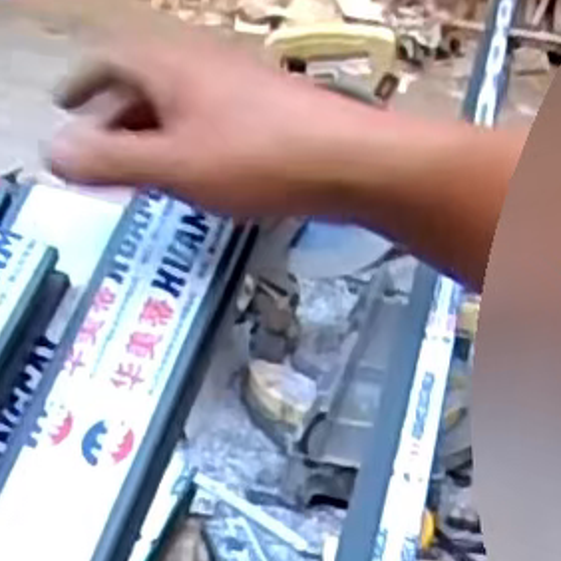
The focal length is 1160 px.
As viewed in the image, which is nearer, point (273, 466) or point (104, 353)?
point (104, 353)

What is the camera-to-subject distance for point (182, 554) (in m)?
1.23

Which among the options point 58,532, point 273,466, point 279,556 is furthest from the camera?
point 273,466

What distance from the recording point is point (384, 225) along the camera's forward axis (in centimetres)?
50.8

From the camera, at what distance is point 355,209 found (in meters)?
0.51

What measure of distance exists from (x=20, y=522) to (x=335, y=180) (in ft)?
0.65

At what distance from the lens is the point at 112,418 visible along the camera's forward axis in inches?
20.35

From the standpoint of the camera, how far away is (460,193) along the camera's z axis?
50.1cm

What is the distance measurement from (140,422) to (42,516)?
5.9 centimetres

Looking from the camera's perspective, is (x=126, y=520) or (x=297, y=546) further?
(x=297, y=546)

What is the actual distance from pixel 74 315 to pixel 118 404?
0.06 meters

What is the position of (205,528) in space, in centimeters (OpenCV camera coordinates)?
(-8.3, 27.6, 127.9)

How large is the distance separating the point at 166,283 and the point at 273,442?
3.016ft

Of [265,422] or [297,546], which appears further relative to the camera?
[265,422]

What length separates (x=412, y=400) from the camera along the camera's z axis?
4.549 ft

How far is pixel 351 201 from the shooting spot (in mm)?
503

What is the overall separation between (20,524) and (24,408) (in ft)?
0.20

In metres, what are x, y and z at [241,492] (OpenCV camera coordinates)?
(-0.046, 0.253, 1.373)

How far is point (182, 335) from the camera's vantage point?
53.4 cm

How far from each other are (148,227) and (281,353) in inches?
38.17

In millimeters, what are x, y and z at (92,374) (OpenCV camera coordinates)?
(-86, 43, 532)

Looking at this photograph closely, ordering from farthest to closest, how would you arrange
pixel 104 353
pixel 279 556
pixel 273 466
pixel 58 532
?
1. pixel 273 466
2. pixel 279 556
3. pixel 104 353
4. pixel 58 532

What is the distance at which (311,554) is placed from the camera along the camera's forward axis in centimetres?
128.2
